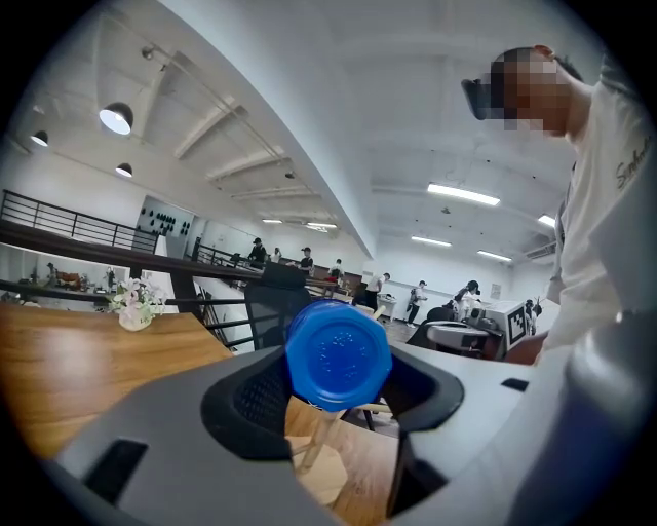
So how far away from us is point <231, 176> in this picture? 13.9 feet
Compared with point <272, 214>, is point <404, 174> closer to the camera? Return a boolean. True
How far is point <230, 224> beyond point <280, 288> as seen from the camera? 15.9 feet
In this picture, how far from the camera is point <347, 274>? 18.7 feet
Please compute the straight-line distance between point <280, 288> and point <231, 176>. 17.3 feet
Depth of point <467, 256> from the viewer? 14.3 feet
